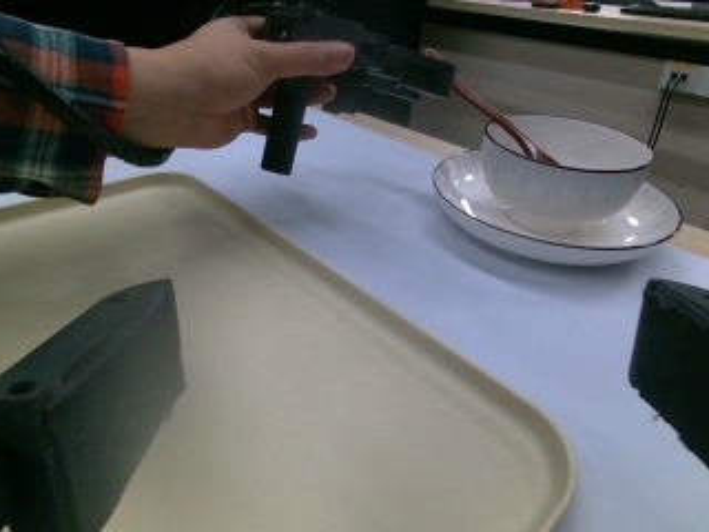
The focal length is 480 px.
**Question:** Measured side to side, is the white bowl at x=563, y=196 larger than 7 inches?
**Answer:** No

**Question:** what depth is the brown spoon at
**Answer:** 14.6 inches

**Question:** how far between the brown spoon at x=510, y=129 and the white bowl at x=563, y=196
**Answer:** 3.5 inches

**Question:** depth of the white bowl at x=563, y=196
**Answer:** 12.2 inches

